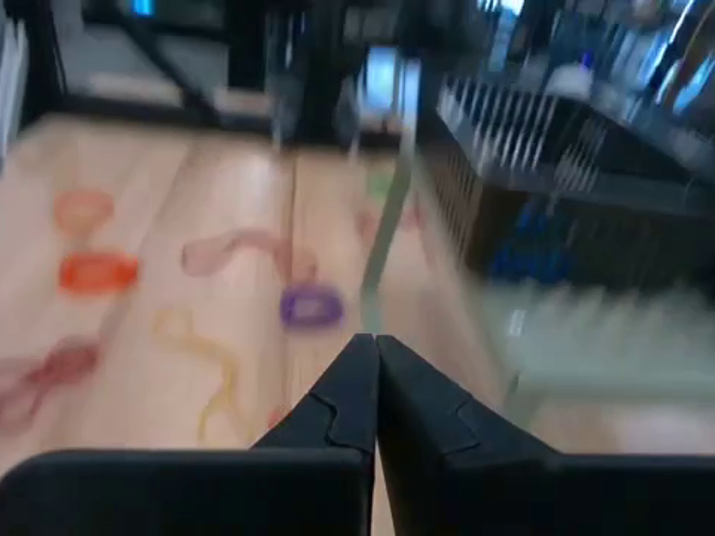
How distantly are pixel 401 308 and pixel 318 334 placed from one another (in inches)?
3.29

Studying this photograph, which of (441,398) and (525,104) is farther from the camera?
(525,104)

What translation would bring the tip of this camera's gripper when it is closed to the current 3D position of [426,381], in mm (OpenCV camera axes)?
(6, 0, -30)

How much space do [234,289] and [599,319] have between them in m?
0.289

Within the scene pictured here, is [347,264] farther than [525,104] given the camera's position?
Yes

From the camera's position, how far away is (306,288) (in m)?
0.421

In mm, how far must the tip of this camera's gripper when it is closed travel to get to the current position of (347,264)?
355

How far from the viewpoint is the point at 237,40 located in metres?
1.056

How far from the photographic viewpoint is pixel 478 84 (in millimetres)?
284

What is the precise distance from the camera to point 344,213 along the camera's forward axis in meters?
0.540

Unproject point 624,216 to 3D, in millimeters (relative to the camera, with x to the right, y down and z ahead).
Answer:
(92, -18, 171)

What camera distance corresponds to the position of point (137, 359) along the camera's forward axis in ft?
1.074

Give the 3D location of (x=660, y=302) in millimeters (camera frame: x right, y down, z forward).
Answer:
(131, 15, 213)

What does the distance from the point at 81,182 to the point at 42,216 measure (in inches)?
2.94

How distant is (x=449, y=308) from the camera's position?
1.424 ft

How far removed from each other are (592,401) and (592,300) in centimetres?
5.1

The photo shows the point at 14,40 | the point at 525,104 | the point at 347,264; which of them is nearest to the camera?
the point at 525,104

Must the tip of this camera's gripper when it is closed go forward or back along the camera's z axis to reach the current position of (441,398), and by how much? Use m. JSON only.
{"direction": "back", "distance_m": 0.036}

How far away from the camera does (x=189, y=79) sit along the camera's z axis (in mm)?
626

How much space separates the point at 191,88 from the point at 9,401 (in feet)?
1.544

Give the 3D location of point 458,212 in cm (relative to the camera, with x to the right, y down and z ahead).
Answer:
(4.1, -2.3, 20.1)

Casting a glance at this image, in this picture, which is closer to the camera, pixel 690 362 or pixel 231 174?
pixel 690 362

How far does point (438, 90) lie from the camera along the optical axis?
0.861 ft

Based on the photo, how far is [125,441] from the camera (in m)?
0.277

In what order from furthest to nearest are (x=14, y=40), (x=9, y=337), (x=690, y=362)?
(x=14, y=40) → (x=9, y=337) → (x=690, y=362)

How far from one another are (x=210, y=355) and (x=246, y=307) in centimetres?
5.8

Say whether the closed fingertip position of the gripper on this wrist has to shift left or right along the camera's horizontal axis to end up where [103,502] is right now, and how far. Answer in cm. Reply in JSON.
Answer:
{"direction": "left", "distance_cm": 2.4}
